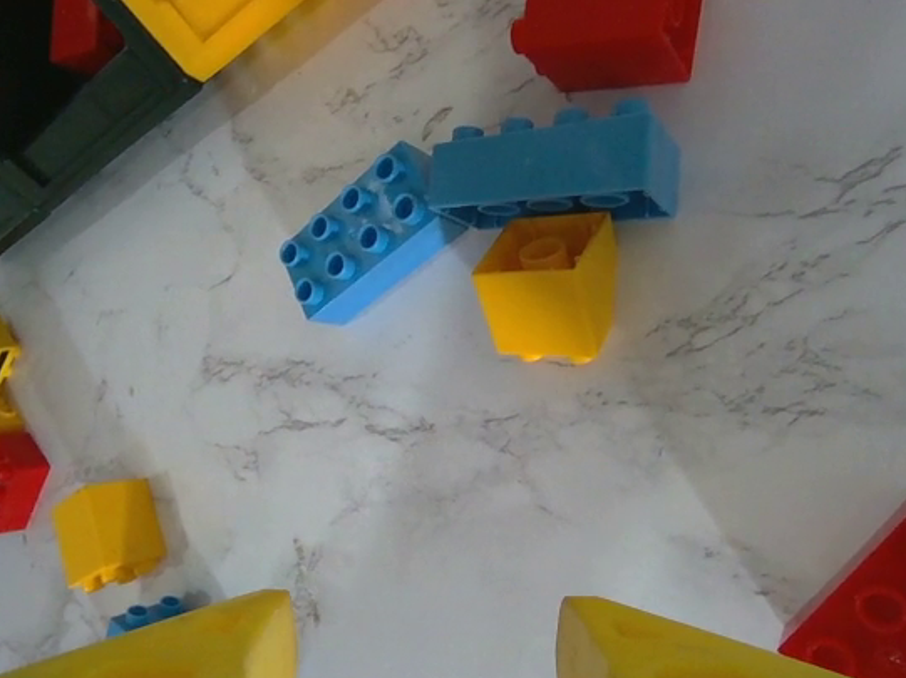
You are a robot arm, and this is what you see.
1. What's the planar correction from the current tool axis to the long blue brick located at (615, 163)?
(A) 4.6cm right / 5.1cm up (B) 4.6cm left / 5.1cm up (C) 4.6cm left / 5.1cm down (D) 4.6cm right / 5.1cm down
A
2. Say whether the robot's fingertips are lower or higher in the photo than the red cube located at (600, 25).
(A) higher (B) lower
B
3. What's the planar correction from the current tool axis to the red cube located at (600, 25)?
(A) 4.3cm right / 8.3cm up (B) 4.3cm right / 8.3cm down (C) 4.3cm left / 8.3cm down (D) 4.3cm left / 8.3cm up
A
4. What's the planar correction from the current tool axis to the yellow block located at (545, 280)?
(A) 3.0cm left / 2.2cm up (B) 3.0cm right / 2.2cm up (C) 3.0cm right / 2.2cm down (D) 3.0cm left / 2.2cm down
B
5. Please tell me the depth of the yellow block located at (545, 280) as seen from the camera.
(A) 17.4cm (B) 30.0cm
A
